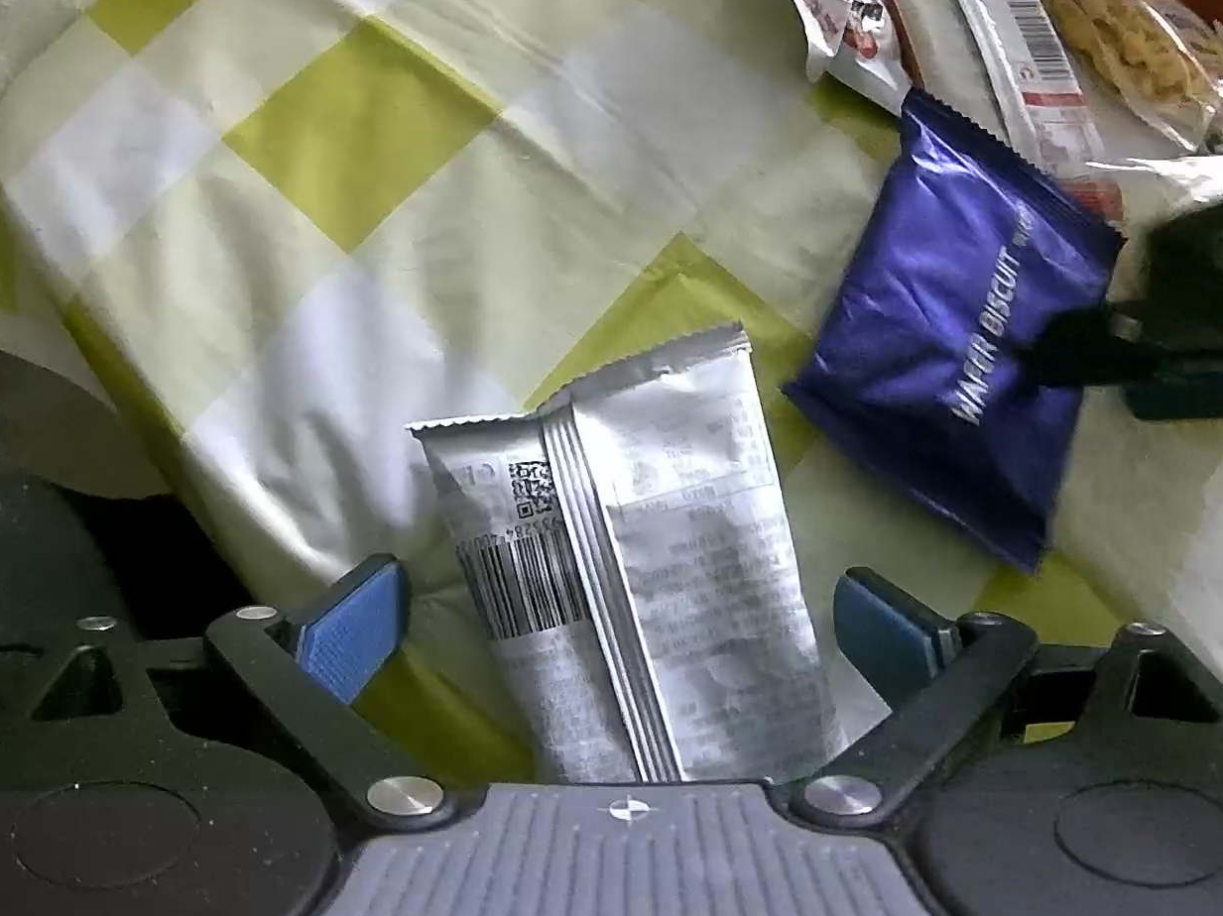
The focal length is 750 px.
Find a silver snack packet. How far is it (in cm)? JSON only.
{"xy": [621, 530], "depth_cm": 13.1}
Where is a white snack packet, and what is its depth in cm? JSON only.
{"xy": [853, 43], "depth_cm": 17.8}
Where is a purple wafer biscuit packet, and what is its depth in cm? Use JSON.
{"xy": [974, 248], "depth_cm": 16.3}
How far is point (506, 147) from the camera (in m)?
0.175
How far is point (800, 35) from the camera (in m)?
0.197
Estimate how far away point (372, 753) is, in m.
0.066
